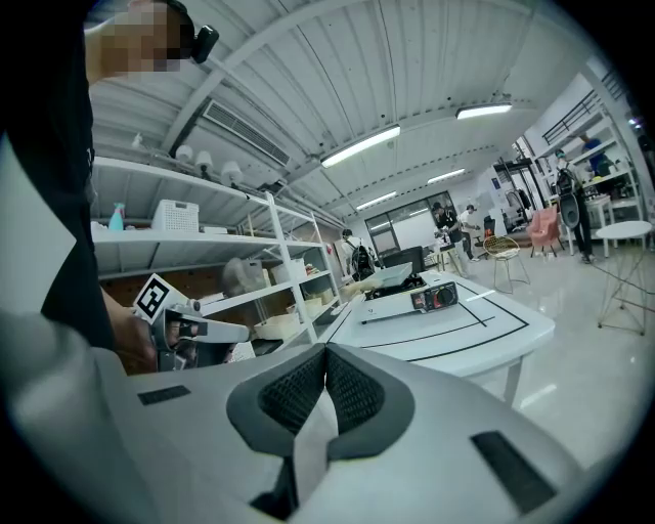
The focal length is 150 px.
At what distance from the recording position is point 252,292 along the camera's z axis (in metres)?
1.014

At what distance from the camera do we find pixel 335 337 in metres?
0.496

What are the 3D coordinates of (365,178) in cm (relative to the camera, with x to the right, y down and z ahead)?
(93.9, -215.7, 351.4)

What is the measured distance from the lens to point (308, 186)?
125.44 inches

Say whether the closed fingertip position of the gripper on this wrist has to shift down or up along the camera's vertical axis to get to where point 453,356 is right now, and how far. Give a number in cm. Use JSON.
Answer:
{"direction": "down", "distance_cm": 11.6}

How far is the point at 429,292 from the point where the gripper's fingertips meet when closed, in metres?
0.420

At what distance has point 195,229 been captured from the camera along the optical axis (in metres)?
0.767

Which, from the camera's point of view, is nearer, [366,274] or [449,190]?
[366,274]

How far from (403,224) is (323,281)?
156.12 inches

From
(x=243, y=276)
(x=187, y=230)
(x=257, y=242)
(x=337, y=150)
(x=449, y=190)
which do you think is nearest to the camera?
(x=187, y=230)

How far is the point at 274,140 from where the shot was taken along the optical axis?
5.637 ft

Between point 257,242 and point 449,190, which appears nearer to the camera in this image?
point 257,242

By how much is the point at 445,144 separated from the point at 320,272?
4.041 m

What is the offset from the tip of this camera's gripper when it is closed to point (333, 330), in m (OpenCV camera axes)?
(0.026, 0.199, 0.463)

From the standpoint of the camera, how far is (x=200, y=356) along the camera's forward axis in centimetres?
18.6

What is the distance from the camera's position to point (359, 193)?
4.069 m

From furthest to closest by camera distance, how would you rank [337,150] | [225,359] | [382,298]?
[337,150], [382,298], [225,359]

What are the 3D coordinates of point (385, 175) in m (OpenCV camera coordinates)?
(1.487, -2.333, 3.574)

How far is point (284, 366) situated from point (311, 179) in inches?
134.94

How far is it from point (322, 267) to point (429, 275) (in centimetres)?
199.0

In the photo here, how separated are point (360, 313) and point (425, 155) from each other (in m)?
4.292

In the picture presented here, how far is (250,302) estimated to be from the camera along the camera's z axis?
1593mm

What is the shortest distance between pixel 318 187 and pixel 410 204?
3330mm

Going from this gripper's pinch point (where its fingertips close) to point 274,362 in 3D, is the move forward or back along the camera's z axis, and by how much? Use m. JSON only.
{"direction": "back", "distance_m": 0.030}

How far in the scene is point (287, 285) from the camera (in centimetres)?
134.5

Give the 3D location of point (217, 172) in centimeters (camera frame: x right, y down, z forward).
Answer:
(-136.5, -114.0, 149.8)
